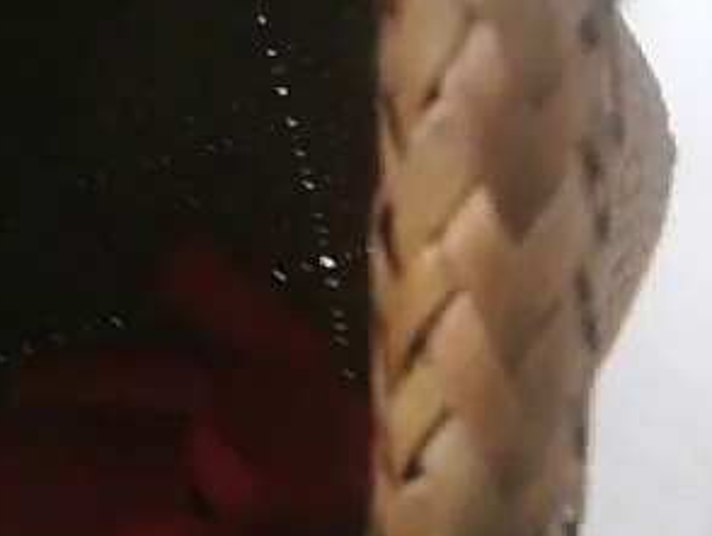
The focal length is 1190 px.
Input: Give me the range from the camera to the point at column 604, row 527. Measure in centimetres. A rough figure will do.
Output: around 39 centimetres
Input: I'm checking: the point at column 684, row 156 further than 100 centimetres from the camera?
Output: no
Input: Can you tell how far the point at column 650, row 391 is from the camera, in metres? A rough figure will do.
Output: around 0.41 metres
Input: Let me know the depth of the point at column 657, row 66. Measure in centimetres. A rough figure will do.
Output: around 49 centimetres
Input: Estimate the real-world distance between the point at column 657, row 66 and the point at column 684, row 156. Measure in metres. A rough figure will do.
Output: around 0.05 metres
